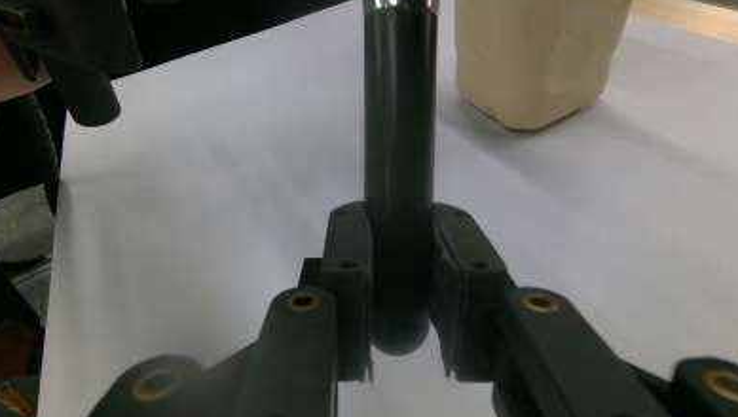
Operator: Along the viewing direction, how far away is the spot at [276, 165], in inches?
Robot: 11.6
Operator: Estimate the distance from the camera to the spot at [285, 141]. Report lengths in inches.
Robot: 12.4
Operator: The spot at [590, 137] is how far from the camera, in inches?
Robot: 10.5
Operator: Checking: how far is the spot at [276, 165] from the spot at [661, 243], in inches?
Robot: 9.2
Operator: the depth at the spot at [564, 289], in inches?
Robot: 7.7
